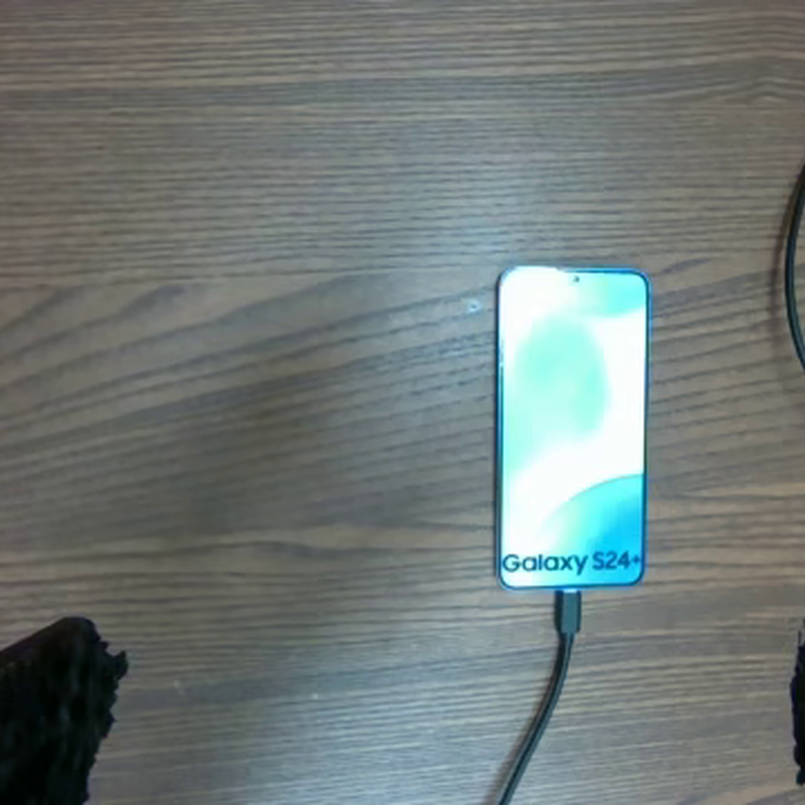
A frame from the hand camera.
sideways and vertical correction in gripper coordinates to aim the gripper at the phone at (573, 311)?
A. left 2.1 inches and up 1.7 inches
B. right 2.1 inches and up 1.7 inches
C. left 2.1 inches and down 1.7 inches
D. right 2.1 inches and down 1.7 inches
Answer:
D. right 2.1 inches and down 1.7 inches
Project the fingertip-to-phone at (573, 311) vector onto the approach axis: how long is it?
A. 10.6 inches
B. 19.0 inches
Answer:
A. 10.6 inches
